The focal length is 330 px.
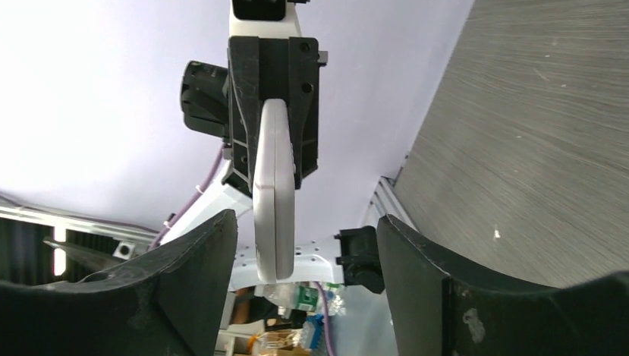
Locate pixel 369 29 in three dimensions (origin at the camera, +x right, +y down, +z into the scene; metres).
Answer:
(0.114, -0.305, 0.675)

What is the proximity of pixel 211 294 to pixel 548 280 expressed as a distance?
0.36 meters

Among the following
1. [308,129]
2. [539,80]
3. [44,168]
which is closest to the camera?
[308,129]

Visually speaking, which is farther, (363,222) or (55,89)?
(363,222)

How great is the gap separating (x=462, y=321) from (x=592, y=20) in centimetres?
44.6

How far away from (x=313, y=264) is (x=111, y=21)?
23.63 inches

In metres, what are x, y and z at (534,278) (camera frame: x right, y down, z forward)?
(0.236, 0.108, 0.349)

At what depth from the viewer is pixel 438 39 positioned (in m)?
0.69

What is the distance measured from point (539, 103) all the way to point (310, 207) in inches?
21.76

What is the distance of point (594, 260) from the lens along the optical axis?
295 mm

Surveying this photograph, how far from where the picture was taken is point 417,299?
0.286ft

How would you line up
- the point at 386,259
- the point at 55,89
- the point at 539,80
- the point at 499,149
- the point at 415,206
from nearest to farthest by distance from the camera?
the point at 386,259 → the point at 539,80 → the point at 499,149 → the point at 415,206 → the point at 55,89

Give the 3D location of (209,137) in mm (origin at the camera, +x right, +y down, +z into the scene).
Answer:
(-238, -91, 740)

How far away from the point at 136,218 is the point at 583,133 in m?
0.88

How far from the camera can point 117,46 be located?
64.9cm

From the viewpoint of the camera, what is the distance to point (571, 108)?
352mm

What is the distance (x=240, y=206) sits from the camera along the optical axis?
1.302 feet

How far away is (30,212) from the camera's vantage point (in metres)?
0.76

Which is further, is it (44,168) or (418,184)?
(44,168)

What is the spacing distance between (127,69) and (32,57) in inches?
6.97

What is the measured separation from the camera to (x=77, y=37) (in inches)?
25.05

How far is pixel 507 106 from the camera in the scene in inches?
17.69

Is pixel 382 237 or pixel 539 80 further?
pixel 539 80
